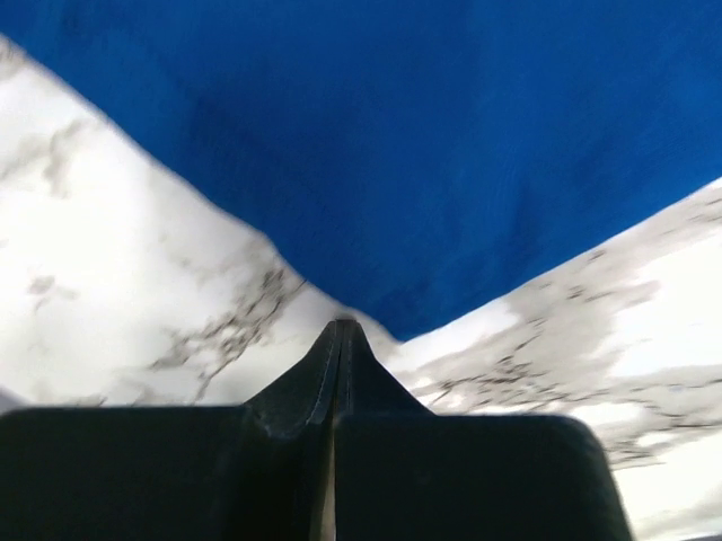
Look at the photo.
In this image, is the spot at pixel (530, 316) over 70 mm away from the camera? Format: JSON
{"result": true}
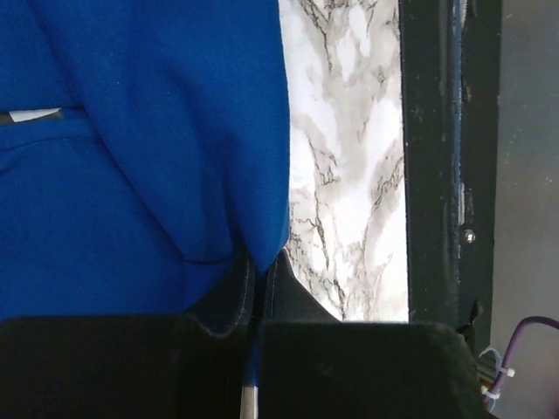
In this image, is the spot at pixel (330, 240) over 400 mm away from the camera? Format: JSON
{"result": false}
